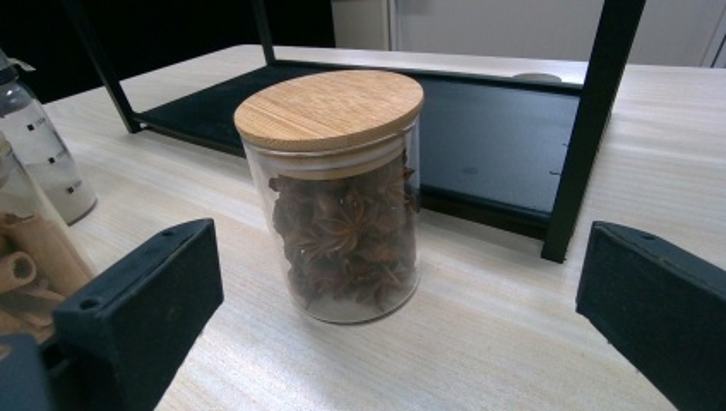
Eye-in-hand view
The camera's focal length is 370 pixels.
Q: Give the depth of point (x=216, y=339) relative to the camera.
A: 6.3 inches
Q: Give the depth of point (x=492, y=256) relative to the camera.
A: 7.4 inches
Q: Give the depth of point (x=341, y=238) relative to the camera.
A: 5.2 inches
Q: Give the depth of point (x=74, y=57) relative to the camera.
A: 34.9 inches
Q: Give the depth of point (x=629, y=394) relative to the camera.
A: 5.0 inches
